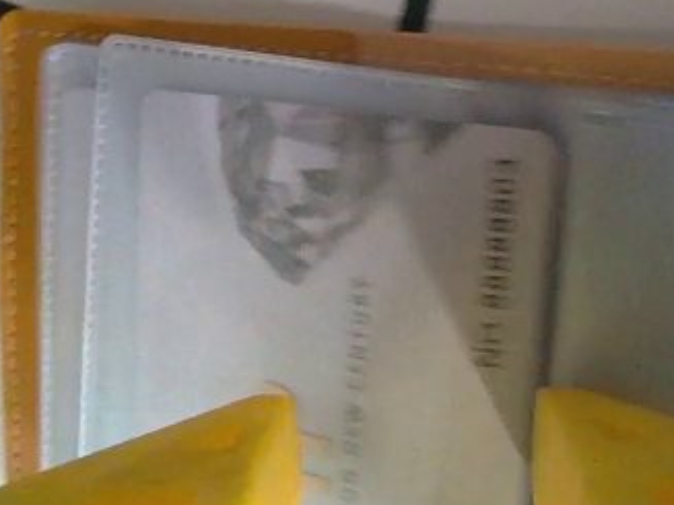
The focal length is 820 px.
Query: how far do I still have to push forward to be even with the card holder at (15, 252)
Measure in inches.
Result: 1.7 inches.
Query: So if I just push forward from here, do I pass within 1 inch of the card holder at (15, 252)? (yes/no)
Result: No.
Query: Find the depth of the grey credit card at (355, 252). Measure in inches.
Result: 4.0 inches.
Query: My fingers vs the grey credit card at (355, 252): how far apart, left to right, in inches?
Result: 0.3 inches to the left.
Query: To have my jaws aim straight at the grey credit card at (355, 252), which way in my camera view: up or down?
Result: Up.
